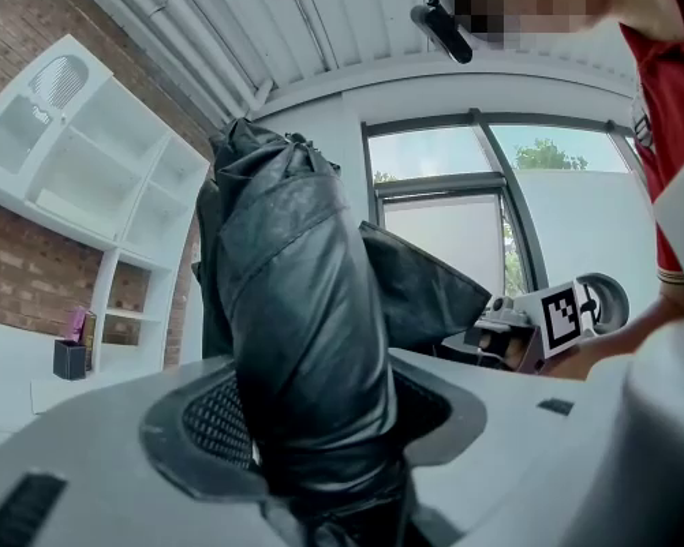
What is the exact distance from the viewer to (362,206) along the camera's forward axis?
1.026 m

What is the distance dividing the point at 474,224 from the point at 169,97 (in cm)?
232.3

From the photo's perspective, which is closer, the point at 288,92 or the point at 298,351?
the point at 298,351

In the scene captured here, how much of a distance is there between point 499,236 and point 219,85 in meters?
2.186

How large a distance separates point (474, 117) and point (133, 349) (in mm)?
2738

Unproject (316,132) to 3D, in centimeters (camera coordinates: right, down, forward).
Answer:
(-16.6, -102.3, 129.1)

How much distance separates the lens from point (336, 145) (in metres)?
1.215

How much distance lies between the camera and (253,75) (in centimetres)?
120.3

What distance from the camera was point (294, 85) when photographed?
132.6 centimetres

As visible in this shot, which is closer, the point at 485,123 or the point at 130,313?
the point at 130,313

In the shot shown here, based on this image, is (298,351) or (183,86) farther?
(183,86)

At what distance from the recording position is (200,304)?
113.4cm

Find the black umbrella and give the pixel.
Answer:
(296,273)

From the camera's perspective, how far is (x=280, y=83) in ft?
4.383

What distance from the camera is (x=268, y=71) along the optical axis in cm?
120.3

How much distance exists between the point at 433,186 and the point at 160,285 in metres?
1.651

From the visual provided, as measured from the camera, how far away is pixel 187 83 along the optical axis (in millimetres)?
864

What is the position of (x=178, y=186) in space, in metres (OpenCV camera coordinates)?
(-1.029, -0.543, 0.986)
